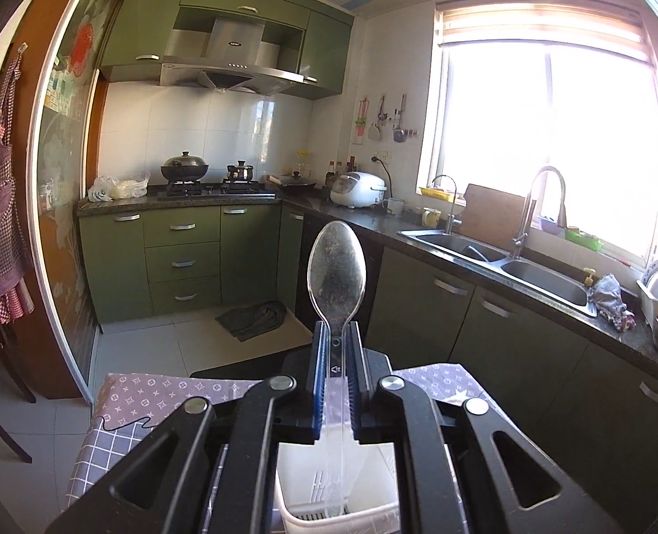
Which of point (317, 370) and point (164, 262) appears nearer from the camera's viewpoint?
point (317, 370)

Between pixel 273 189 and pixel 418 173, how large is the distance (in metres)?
0.989

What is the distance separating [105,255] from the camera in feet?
3.674

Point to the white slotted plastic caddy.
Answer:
[374, 479]

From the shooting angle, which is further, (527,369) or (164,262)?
(164,262)

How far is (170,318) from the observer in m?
1.517

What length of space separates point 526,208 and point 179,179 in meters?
1.831

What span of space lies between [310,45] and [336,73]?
302mm

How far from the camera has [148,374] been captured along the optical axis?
0.322 m

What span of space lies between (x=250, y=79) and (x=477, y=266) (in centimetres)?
170.8

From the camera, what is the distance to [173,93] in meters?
1.397

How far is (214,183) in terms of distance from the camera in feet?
5.790

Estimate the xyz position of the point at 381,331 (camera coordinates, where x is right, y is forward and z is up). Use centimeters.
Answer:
(21.7, 109.3, -26.7)

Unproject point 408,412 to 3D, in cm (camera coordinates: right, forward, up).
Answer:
(2.0, 6.1, -3.8)

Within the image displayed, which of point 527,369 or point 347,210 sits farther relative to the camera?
point 347,210

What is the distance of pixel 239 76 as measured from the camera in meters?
1.368

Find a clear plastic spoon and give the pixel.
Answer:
(337,276)

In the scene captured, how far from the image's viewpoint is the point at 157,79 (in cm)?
124.2

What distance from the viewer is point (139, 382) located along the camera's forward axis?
303 mm
